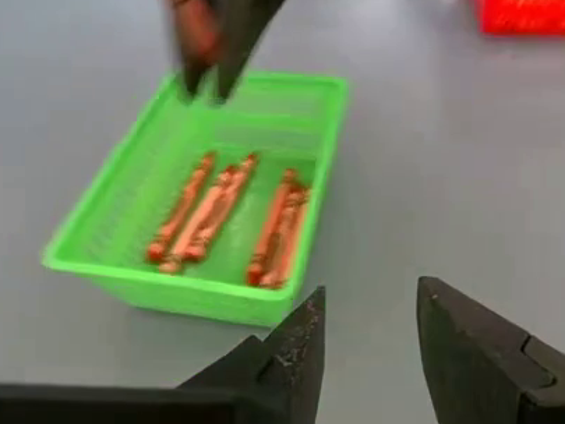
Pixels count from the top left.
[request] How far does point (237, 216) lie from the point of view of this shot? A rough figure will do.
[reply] Approx. 28 centimeters.
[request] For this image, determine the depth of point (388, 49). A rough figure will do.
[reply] Approx. 39 centimeters.
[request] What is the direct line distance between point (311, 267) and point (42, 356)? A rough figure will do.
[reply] Approx. 14 centimeters.
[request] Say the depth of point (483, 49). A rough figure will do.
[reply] Approx. 37 centimeters.
